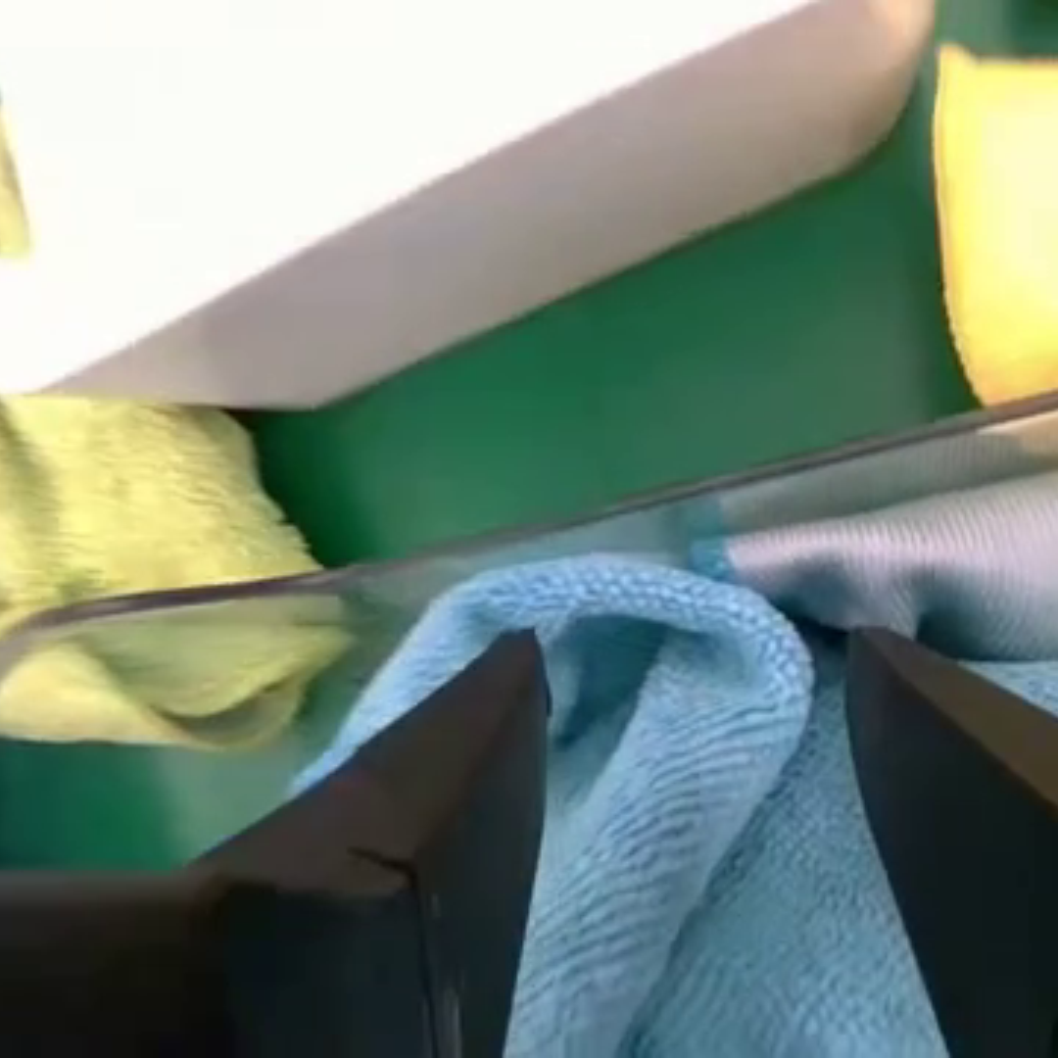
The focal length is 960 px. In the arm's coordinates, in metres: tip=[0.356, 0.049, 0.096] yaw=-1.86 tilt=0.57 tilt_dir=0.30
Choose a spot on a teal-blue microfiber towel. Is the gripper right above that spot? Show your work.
Teal-blue microfiber towel: pixel (712, 921)
Going straight down, the gripper lands at: (736, 687)
Offset right in the image: about -0.004 m
Offset up in the image: about -0.030 m
Image right, in the arm's axes = (cos(yaw), sin(yaw)) = (cos(-1.86), sin(-1.86)) = (-0.285, -0.958)
Image up, in the arm's axes = (-sin(yaw), cos(yaw)) = (0.958, -0.285)
Move = offset right * image right + offset up * image up = -0.004 * (-0.285, -0.958) + (-0.030) * (0.958, -0.285) = (-0.028, 0.012) m
New position = tip + move = (0.356, 0.049) + (-0.028, 0.012) = (0.328, 0.061) m
Distance to move = sqrt((-0.028)^2 + 0.012^2) = 0.030 m
Lined up (within 0.02 m)? 0.030 >= 0.02, so no
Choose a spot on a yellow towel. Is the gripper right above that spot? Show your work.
Yellow towel: pixel (33, 501)
Going straight down, the gripper lands at: (736, 687)
Offset right in the image: about -0.184 m
Offset up in the image: about 0.040 m
Image right, in the arm's axes = (cos(yaw), sin(yaw)) = (cos(-1.86), sin(-1.86)) = (-0.285, -0.958)
Image up, in the arm's axes = (-sin(yaw), cos(yaw)) = (0.958, -0.285)
Move = offset right * image right + offset up * image up = -0.184 * (-0.285, -0.958) + 0.040 * (0.958, -0.285) = (0.091, 0.165) m
New position = tip + move = (0.356, 0.049) + (0.091, 0.165) = (0.447, 0.214) m
Distance to move = sqrt(0.091^2 + 0.165^2) = 0.188 m
Lined up (within 0.02 m)? 0.188 >= 0.02, so no
